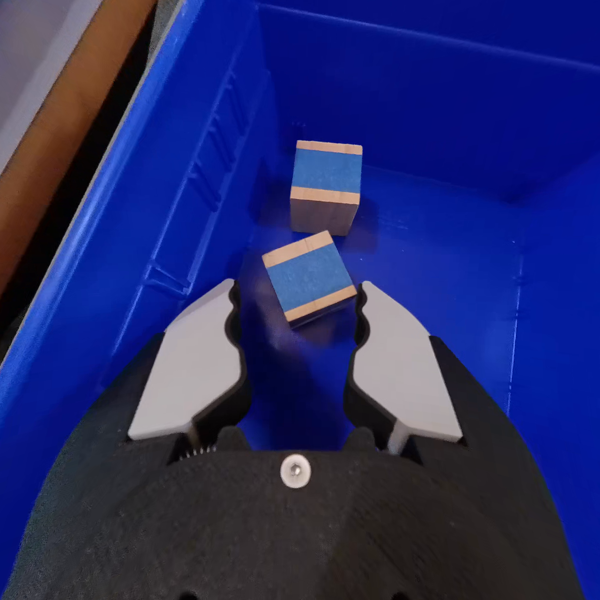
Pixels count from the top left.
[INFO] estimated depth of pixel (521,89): 12 cm
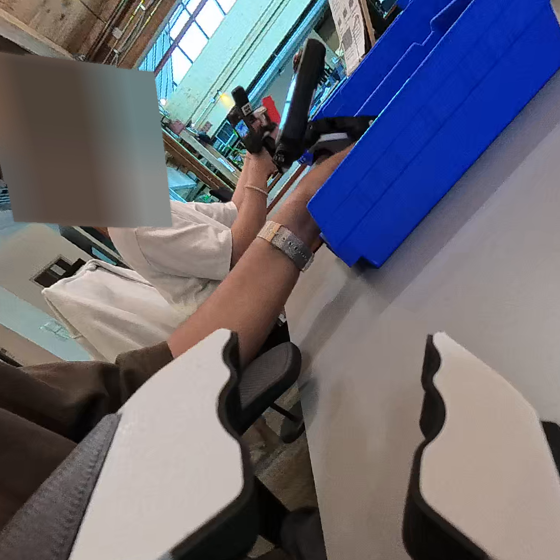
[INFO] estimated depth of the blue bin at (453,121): 40 cm
